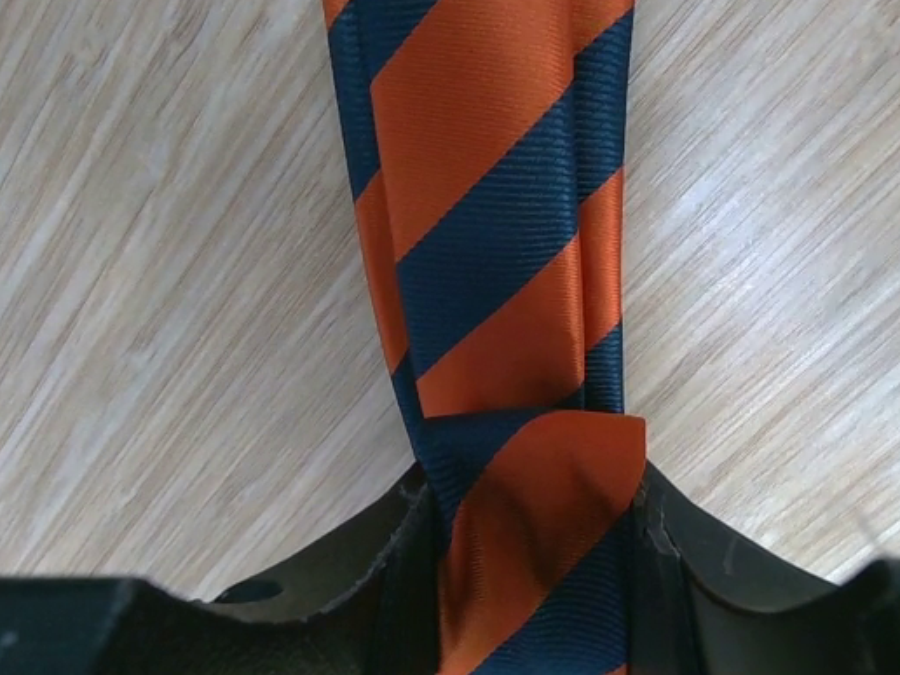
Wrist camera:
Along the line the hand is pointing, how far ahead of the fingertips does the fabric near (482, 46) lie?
0.9in.
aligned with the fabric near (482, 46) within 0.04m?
No.
